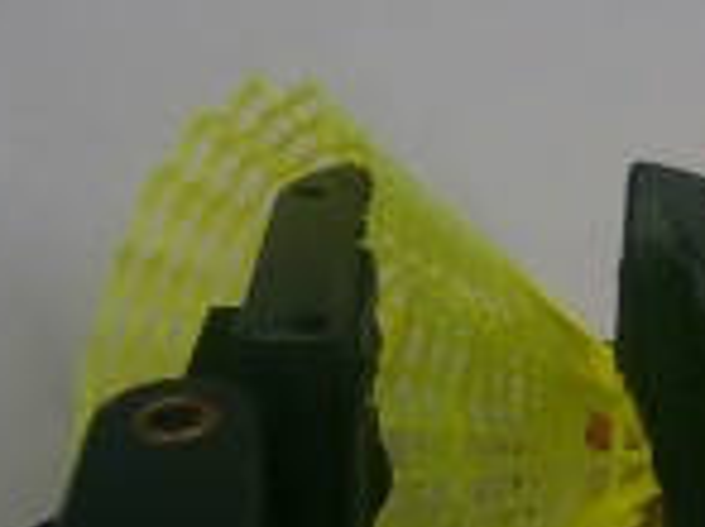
Prompt: What's the as-the-crow-flies distance from the yellow shuttlecock at pixel (453, 400) to the spot at pixel (69, 107)?
Response: roughly 0.081 m

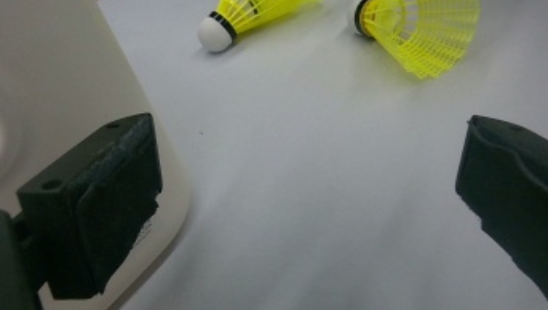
Prompt: What's the as-the-crow-flies distance from the spot at pixel (144, 299) to the white plastic bin at pixel (35, 74)?
Response: roughly 0.098 m

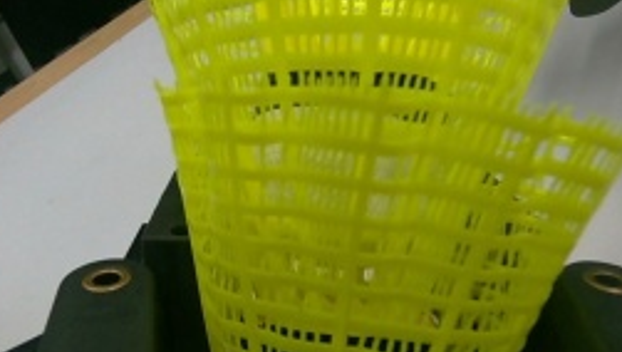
Prompt: What's the as-the-crow-flies distance from the spot at pixel (130, 330) to the yellow shuttlecock skirts at pixel (360, 226)?
Response: roughly 0.032 m

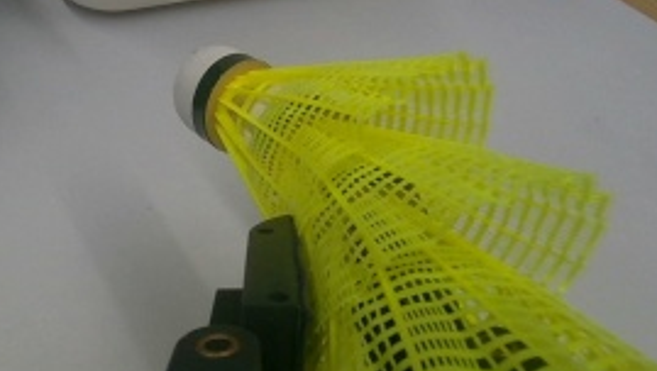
Prompt: What's the as-the-crow-flies distance from the spot at pixel (72, 1) to the spot at pixel (626, 213)?
Response: roughly 0.283 m

